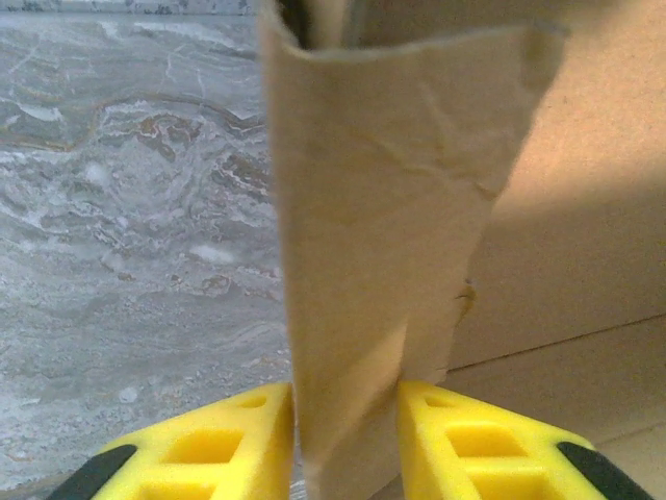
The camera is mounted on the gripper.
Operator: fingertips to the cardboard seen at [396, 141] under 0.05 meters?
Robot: no
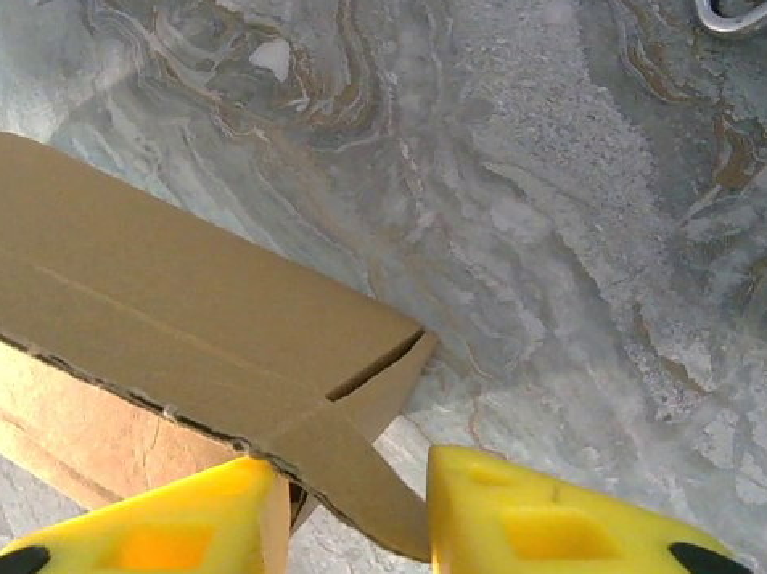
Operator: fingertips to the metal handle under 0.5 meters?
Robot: yes
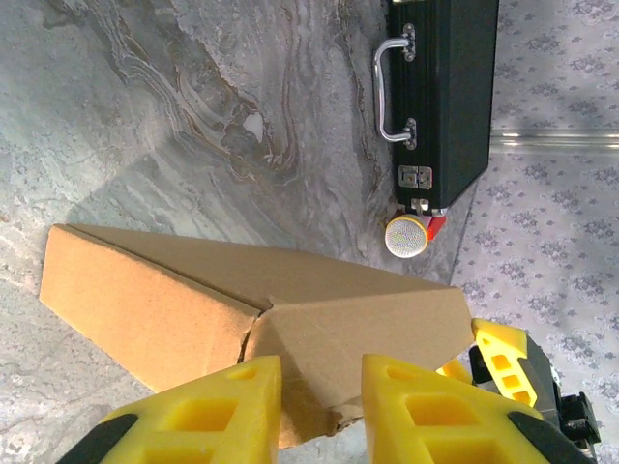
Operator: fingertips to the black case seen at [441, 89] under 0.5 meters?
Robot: yes
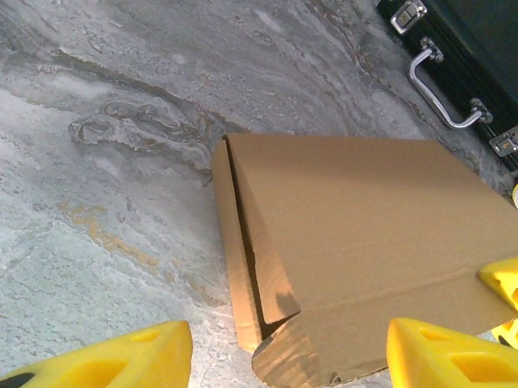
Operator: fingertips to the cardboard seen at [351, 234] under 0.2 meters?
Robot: yes
